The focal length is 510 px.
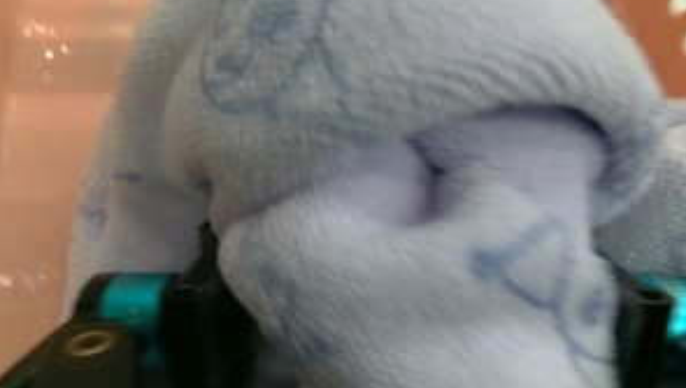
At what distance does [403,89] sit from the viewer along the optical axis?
66 millimetres

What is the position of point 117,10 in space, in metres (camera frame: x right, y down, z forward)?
(-0.069, -0.056, 0.158)

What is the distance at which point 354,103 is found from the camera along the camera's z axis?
6.6 cm

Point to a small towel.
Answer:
(408,233)

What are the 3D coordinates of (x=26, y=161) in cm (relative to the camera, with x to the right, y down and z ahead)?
(-8.5, -0.9, 13.5)

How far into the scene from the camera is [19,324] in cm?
11.9

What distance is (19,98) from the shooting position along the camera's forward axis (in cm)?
14.2

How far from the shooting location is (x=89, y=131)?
0.464 feet

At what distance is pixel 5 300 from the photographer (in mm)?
121

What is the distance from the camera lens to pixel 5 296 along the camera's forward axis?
0.121 metres

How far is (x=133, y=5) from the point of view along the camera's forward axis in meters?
0.159
